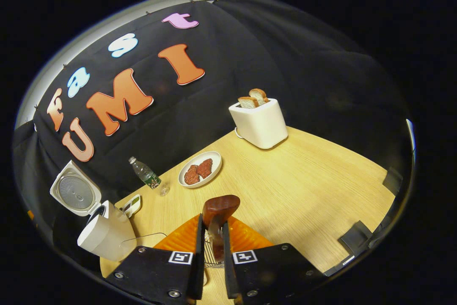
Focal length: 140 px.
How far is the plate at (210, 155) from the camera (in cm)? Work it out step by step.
Physical size ≈ 20.5 cm
Edge pixels: (179, 184), (221, 156)
Size in pixels = sqrt((221 - 179)^2 + (184 - 156)^2) = 50 px
Depth = focal length * physical size / size in pixels = 140 * 20.5 / 50 = 57.4 cm
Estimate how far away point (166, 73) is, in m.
0.558
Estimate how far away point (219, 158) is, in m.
0.525
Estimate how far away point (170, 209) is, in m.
0.434
